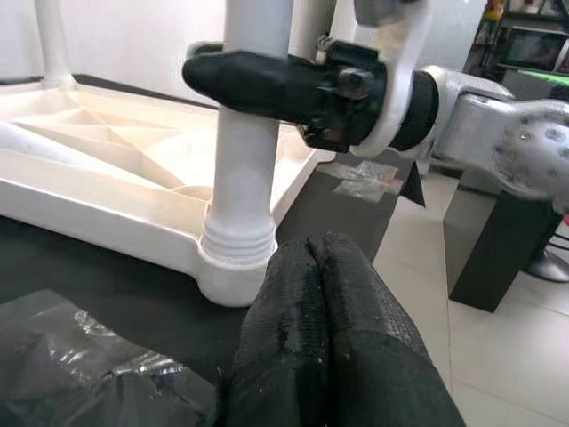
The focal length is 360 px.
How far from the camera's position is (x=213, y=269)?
9.67 inches

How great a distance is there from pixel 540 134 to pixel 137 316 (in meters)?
0.275

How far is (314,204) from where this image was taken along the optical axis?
1.477ft

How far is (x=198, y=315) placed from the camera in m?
0.249

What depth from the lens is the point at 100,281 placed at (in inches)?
10.36

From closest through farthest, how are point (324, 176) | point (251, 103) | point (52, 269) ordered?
point (251, 103) < point (52, 269) < point (324, 176)

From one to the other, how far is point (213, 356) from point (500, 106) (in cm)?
23.0

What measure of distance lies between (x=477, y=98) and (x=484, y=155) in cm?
3.6

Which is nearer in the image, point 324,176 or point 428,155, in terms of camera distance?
point 428,155

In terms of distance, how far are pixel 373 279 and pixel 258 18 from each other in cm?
15.5

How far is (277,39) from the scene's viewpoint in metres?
0.186

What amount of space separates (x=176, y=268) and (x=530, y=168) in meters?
0.245

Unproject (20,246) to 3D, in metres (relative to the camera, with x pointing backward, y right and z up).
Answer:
(-0.283, -0.208, -0.026)

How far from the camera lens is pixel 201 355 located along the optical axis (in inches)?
8.72

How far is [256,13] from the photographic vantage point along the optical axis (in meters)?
0.177

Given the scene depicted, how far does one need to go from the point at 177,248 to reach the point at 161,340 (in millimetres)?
65

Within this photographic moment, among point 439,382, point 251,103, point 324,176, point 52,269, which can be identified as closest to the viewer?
point 439,382

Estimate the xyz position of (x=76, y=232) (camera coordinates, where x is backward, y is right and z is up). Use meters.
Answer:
(-0.285, -0.166, -0.015)

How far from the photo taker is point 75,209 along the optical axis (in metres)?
0.275

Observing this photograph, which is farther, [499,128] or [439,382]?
[499,128]

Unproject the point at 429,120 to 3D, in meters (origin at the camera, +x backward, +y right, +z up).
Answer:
(-0.220, 0.087, 0.056)

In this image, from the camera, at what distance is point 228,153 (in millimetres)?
215
